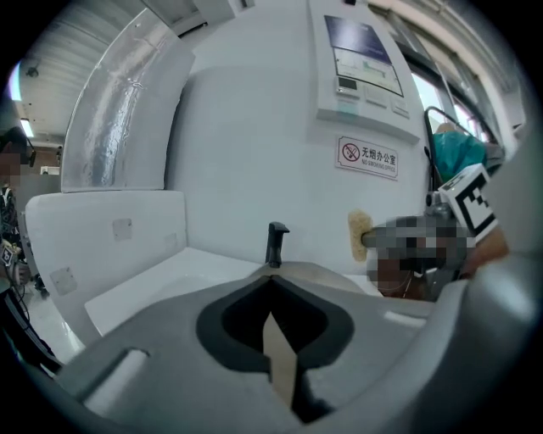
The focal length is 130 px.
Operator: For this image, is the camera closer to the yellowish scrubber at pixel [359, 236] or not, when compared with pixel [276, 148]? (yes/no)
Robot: yes
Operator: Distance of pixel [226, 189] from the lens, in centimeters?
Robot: roughly 44.4 cm
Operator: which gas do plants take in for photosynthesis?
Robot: Carbon dioxide
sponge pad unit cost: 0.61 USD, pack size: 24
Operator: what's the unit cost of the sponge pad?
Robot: The sponge pad costs 0.61 USD per unit.
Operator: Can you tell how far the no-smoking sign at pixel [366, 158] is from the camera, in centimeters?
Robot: roughly 36.1 cm
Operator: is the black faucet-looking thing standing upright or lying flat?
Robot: It's standing upright.
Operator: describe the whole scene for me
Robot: A wide fisheye shot looks past a grey gripper with a black-edged opening toward a white wall and white surfaces. A no-smoking sign and a framed panel are on the wall, and a tan pad is being held near it on the right, next to a black-and-white marker. A silvery wrapped panel stands on the left, with part of a person at the far left edge.
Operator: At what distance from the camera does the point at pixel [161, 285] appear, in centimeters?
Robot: roughly 25.5 cm
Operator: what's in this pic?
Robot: A fisheye view over a grey gripper facing a white wall with a no-smoking sign, with a tan sponge-like pad held against the wall on the right.
